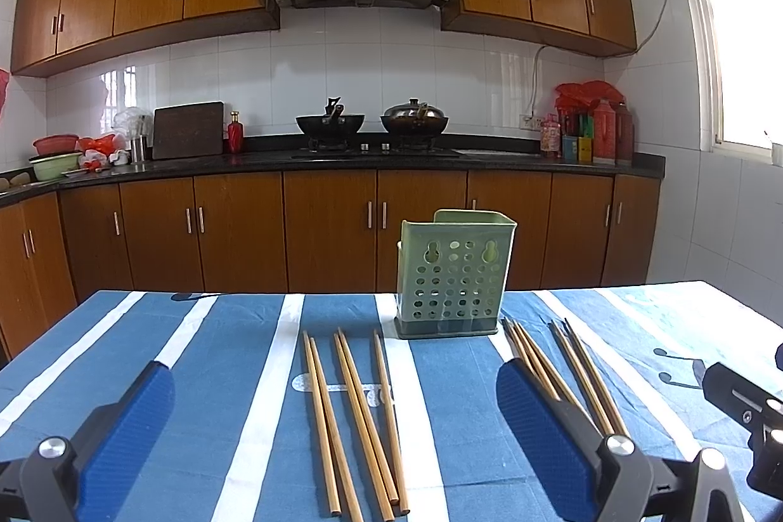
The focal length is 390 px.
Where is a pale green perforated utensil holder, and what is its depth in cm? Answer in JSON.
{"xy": [454, 273], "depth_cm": 42.5}
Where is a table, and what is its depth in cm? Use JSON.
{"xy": [212, 477], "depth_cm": 24.6}
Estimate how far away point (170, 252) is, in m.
1.606
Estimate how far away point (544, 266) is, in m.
1.628
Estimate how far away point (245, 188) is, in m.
1.522
